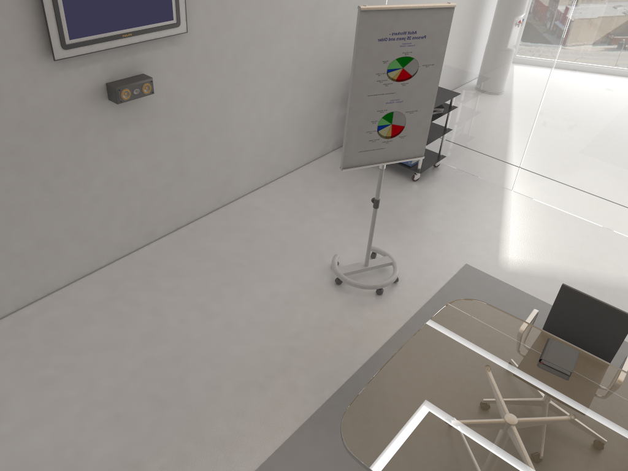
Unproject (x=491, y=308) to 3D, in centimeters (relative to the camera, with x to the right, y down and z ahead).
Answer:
(102, 42, 313)

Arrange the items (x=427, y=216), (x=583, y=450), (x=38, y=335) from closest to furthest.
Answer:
1. (x=583, y=450)
2. (x=38, y=335)
3. (x=427, y=216)

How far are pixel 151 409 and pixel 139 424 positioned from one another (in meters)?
0.11

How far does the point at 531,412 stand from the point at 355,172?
12.0ft

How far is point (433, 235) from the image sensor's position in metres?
4.97

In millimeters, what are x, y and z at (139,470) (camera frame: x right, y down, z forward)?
(-947, 1273, 2952)

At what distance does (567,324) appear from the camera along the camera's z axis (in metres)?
3.28

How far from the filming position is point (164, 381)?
3.44m

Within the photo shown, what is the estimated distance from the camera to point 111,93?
3652 millimetres

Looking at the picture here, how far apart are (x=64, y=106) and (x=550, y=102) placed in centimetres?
419

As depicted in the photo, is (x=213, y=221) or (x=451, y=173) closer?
(x=213, y=221)

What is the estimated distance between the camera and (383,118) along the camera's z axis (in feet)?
11.8

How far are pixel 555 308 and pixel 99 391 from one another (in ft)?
9.30

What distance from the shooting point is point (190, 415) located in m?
3.25

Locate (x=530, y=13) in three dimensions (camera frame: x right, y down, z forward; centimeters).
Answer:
(195, -201, 492)

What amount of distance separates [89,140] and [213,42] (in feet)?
4.06

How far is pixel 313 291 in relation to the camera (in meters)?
4.24

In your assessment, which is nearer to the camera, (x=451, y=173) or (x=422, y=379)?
(x=422, y=379)

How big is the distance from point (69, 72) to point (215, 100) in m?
1.29

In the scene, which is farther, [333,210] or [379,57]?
[333,210]

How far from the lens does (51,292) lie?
4.01m

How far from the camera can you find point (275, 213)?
5.08m

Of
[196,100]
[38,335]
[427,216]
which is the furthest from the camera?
[427,216]
